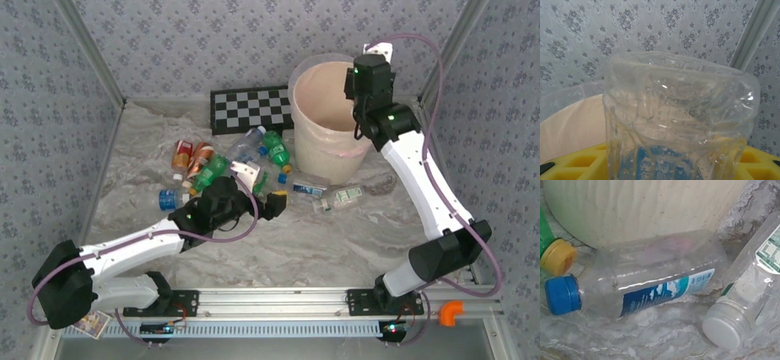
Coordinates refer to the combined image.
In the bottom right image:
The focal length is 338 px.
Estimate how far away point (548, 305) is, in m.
0.27
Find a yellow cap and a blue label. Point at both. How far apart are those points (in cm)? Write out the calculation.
Yellow cap: pixel (558, 257), depth ~ 28.5 cm
Blue label: pixel (657, 294), depth ~ 29.0 cm
Offset across the image ~ 8.9 cm
Depth offset = 29.0 - 28.5 = 0.5 cm
Total distance = sqrt(offset across the image**2 + depth offset**2) = sqrt(8.9**2 + 0.5**2) = 8.9 cm
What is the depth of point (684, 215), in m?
0.31
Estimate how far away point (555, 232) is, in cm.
35.0
